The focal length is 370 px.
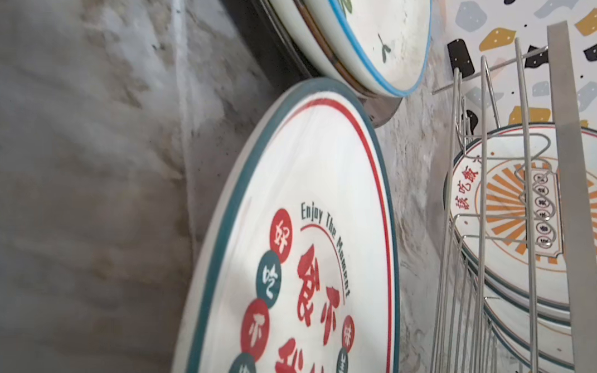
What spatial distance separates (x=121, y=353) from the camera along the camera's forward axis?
0.098m

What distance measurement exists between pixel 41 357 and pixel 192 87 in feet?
0.290

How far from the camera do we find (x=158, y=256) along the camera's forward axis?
11.1cm

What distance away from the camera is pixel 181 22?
0.128 m

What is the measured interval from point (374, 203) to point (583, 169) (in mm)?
164

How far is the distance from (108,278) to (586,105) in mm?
644

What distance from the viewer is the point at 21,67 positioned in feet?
0.277

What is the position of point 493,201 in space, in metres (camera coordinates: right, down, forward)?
(0.180, 0.014, 0.373)

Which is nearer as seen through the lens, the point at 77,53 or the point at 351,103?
the point at 77,53

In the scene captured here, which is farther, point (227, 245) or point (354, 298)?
point (354, 298)

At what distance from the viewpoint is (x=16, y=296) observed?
0.079 meters

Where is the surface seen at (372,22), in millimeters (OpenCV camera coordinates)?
(36, -78, 201)

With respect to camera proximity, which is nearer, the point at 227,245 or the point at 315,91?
the point at 227,245

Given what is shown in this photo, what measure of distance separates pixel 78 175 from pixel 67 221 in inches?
0.46

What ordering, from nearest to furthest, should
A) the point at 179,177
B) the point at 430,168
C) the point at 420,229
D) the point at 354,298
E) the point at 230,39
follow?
the point at 179,177
the point at 230,39
the point at 354,298
the point at 420,229
the point at 430,168

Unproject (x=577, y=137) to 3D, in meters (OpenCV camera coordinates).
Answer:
(0.190, -0.031, 0.284)

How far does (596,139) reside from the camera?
0.382m

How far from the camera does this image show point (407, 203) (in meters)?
0.327

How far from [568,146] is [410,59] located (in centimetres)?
13.8

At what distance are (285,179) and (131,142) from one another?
5.0cm

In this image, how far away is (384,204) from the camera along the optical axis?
20.6cm

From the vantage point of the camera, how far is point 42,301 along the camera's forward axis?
8.3cm

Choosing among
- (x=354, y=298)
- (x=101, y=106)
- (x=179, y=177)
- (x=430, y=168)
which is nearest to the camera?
(x=101, y=106)
